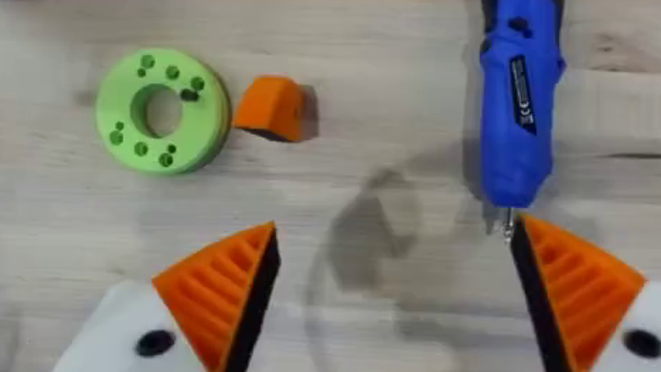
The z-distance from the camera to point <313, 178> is 379 mm.
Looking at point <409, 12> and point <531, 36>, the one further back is point <409, 12>.
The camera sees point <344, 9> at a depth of 376 mm.
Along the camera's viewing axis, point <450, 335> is 364 mm out.
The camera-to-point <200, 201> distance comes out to 391 mm.
